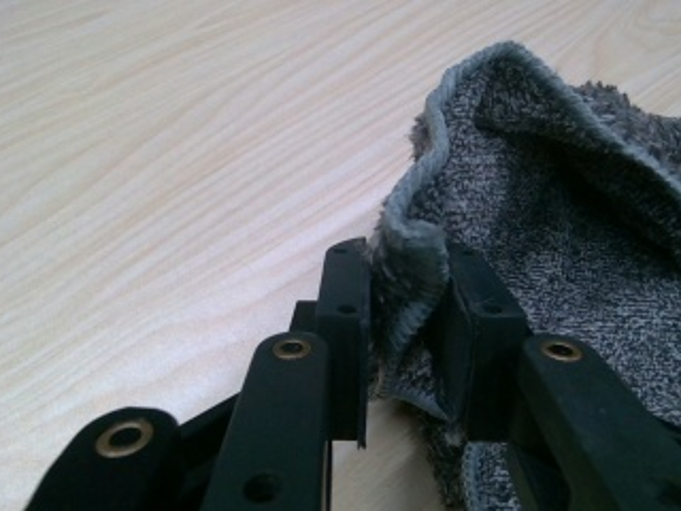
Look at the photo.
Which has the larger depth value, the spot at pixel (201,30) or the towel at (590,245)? The spot at pixel (201,30)
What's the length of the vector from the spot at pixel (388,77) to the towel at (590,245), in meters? Roughly 0.137 m
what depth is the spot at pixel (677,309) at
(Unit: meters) Roughly 0.160 m
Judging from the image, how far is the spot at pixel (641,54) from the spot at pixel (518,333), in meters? Roughly 0.253 m
